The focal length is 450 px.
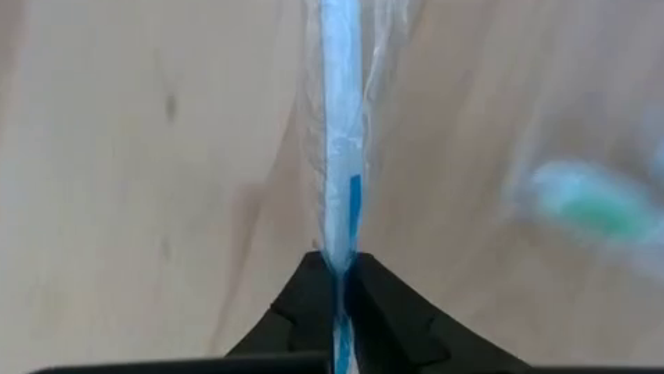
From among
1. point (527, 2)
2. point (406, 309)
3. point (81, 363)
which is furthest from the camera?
point (81, 363)

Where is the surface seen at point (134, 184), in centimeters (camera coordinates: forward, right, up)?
(14.0, -6.3, 0.1)

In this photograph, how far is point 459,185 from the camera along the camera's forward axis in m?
0.135

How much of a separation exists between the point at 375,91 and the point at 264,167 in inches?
1.58

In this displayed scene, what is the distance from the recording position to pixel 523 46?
129 millimetres

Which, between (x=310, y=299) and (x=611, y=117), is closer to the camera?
(x=310, y=299)

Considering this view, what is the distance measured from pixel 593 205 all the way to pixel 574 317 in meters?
0.035

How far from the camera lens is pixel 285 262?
0.141 meters

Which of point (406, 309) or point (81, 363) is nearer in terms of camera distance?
point (406, 309)

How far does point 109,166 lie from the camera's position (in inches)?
5.48

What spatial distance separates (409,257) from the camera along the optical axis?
13.9cm

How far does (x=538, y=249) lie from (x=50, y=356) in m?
0.166

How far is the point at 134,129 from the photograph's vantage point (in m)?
0.137

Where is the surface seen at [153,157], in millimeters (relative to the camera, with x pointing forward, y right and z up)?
(138, -56, 9)

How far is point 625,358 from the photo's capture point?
14.0 centimetres

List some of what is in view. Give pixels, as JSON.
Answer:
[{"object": "blue-and-white toothbrush", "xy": [338, 103]}]

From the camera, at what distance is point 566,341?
0.140m

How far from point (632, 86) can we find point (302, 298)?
0.111m
